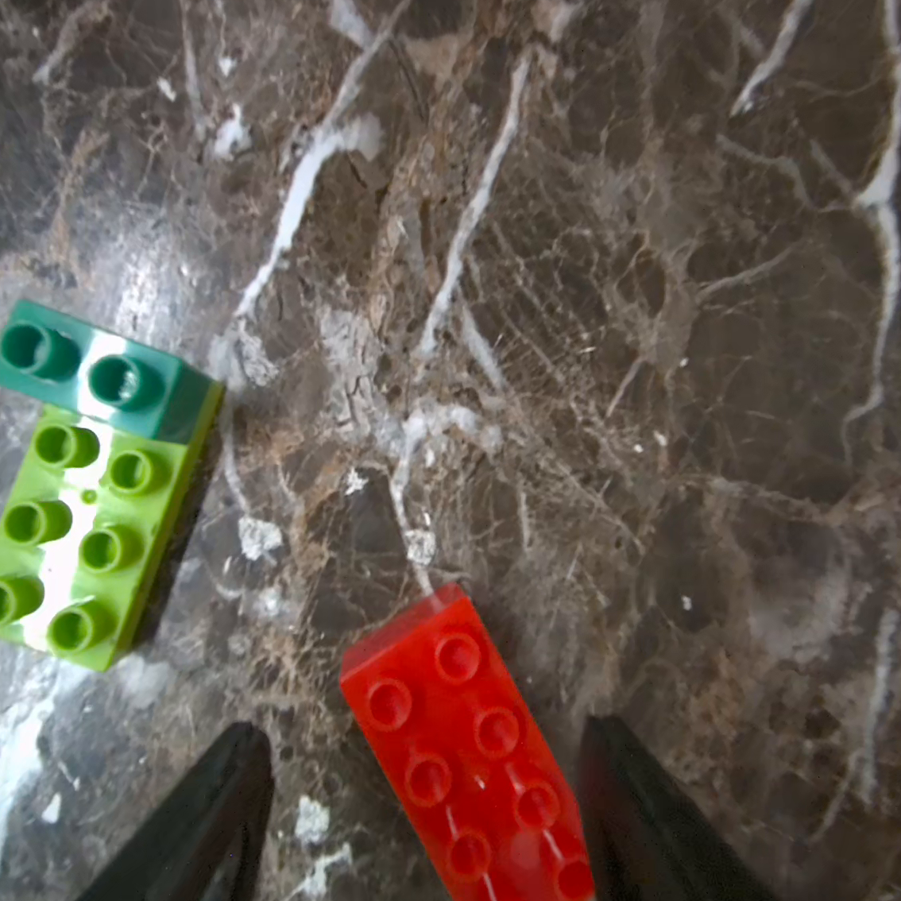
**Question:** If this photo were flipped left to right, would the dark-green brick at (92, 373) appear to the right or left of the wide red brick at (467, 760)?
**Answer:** right

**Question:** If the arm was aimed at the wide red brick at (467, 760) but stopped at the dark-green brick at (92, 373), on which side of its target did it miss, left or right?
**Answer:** left

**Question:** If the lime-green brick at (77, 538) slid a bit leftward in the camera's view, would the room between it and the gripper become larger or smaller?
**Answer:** larger

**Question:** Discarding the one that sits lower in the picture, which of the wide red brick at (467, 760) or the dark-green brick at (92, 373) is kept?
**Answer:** the dark-green brick

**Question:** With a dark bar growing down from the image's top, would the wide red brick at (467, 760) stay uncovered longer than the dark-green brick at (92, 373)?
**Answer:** yes

